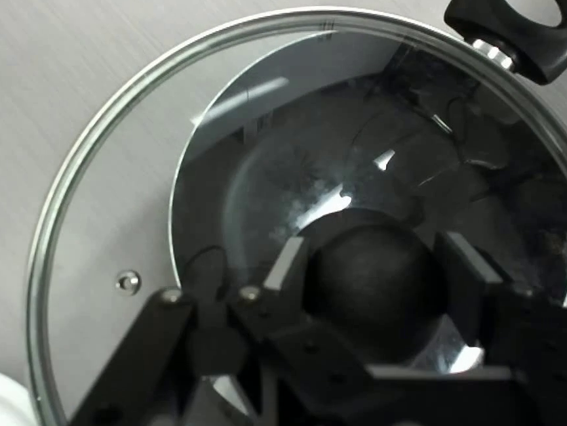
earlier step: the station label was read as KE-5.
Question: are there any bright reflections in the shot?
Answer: yes, there are bright white glints on the shiny glass and dark surface.

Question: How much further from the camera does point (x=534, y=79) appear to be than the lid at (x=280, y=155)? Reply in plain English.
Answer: Roughly 8.7 cm farther from the camera.

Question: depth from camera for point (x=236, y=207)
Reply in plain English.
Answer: Close to 22.7 cm.

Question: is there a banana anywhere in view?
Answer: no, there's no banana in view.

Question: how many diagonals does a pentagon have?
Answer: a pentagon has five diagonals.

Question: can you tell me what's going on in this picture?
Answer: a dark gripper is positioned around the round black knob of a clear glass lid, with a dark pan under it on a grey surface.

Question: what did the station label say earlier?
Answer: it said KE-5

